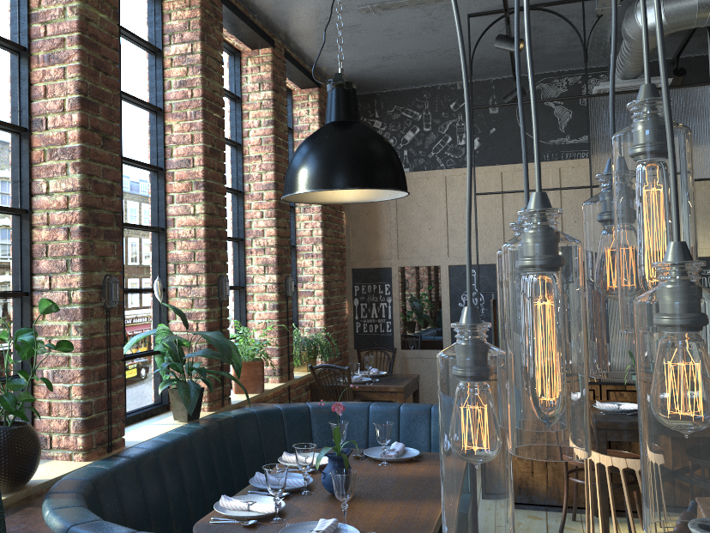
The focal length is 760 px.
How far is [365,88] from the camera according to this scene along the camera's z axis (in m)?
7.13

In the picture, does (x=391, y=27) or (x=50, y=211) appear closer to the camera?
(x=50, y=211)

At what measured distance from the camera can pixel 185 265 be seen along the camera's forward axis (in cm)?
415

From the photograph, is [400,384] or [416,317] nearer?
[400,384]

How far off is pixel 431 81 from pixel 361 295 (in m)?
2.07

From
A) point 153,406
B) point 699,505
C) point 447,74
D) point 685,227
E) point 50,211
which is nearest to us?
point 699,505

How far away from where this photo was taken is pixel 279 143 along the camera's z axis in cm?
542

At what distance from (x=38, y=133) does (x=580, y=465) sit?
3462 millimetres

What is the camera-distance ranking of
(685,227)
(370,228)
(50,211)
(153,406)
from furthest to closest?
(370,228) → (153,406) → (50,211) → (685,227)

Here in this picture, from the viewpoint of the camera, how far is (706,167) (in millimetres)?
4979

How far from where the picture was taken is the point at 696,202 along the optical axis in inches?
260

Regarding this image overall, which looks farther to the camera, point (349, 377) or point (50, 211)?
point (349, 377)

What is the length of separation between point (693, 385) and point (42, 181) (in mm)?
2813

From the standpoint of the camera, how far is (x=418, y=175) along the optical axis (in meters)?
7.12

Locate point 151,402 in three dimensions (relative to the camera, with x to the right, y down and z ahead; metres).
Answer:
(-1.11, 0.75, 4.05)

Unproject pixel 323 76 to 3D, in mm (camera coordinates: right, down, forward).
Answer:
(-279, -1664, 6624)

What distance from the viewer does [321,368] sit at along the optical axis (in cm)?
562

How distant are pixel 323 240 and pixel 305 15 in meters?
2.05

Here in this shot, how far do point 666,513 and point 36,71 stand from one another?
9.77 feet

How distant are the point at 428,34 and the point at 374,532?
4073mm

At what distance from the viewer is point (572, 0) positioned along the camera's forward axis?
5.13 metres

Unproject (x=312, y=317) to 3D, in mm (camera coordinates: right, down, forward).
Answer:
(-366, 434, 6506)

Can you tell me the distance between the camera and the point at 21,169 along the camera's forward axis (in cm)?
300
